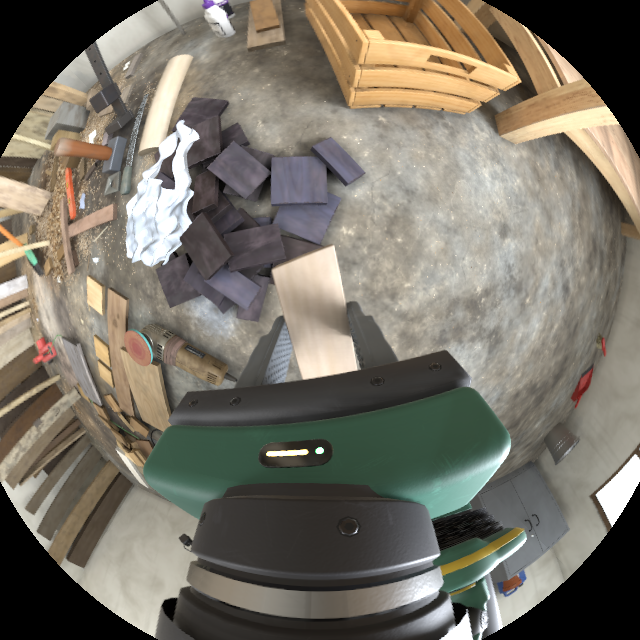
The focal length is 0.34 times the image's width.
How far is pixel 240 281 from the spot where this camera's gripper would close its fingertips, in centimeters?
23.3

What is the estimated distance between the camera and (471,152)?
30.1 centimetres

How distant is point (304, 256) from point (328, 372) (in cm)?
9.9

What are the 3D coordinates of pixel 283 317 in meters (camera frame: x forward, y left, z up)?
(0.177, 0.030, 0.002)

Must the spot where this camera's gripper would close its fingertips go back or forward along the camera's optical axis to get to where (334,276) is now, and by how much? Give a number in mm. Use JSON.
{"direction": "back", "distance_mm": 33}

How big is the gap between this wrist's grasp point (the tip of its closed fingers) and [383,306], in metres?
0.301

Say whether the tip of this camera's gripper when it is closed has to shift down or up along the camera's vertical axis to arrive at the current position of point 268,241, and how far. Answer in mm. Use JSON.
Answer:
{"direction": "up", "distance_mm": 139}

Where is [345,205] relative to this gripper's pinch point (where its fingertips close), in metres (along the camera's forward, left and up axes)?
(0.187, -0.050, 0.221)

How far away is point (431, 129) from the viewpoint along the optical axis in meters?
0.292

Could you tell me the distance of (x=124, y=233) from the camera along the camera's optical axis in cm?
37.5

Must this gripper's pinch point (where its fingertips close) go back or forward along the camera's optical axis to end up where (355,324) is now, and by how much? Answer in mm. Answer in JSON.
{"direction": "back", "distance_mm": 50}

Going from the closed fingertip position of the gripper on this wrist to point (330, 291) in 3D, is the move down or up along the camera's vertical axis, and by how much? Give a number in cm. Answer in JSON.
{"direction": "up", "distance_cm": 2.2}

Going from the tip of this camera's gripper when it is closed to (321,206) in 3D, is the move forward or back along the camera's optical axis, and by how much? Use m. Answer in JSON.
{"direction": "forward", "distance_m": 0.177}

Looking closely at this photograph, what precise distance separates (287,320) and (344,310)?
1.75 inches

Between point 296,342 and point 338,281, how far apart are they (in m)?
0.059

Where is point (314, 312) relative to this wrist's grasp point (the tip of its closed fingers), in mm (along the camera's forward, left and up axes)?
(-22, 3, 7)

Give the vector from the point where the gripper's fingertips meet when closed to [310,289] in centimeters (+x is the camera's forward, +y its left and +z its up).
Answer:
(-2.9, 0.6, 2.3)

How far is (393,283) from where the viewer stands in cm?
43.2

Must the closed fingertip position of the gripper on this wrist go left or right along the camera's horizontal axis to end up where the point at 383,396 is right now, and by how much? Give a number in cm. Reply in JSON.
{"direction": "right", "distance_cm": 2.0}

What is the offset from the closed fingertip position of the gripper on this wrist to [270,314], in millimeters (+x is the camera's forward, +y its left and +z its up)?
(275, 107, 13)
